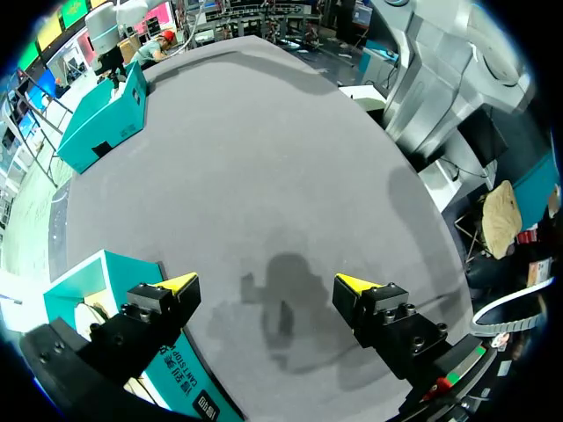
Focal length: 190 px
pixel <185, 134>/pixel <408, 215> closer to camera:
Pixel <408, 215>
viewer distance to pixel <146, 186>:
33.9 centimetres
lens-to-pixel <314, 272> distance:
29.2 centimetres
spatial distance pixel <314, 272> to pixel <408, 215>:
24.9 centimetres
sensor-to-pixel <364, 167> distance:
37.2 centimetres
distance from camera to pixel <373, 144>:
40.0 centimetres
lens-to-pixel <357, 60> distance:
212.7 centimetres
